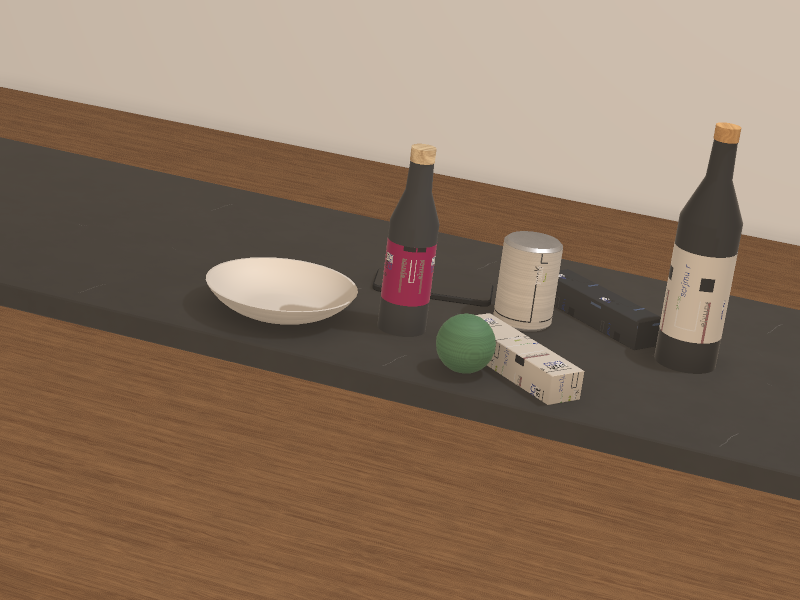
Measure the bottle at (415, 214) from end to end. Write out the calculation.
Real size ≈ 23.6 cm
Edges: (400, 336), (424, 144)
Size in the image = sqrt((424 - 400)^2 + (336 - 144)^2) = 193 px
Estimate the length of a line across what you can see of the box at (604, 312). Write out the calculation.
Real size ≈ 5.1 cm
Edges: (596, 329), (614, 294)
Size in the image = sqrt((614 - 596)^2 + (329 - 294)^2) = 39 px
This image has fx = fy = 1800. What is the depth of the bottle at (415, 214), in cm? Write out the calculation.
Distance = focal length * real size / size in the image = 1800 * 23.6 / 193 = 220.1 cm
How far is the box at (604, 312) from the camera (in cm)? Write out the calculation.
Distance = focal length * real size / size in the image = 1800 * 5.1 / 39 = 235.4 cm
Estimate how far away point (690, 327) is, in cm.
216.6
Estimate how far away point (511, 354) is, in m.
2.091
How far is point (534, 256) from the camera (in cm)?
221.5
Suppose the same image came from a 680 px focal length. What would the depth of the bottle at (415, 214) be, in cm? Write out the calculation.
Distance = focal length * real size / size in the image = 680 * 23.6 / 193 = 83.2 cm
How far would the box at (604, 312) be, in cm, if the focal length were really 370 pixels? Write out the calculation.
Distance = focal length * real size / size in the image = 370 * 5.1 / 39 = 48.4 cm
